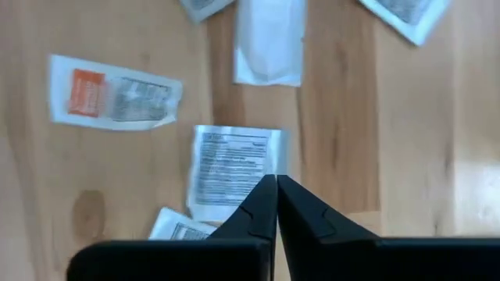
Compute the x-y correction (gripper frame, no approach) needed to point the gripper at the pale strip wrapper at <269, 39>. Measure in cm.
0.3 centimeters to the left, then 5.9 centimeters up

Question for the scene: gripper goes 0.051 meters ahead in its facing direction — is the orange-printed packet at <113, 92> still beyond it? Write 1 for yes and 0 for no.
0

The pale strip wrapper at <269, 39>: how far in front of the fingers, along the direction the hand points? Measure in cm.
4.2 centimeters

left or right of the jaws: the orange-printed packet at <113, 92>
Left

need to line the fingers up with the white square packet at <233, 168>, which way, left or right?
Left

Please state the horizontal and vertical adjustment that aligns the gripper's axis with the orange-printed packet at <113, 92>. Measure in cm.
8.0 centimeters to the left, then 3.4 centimeters up

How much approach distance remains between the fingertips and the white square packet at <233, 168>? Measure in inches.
0.8 inches

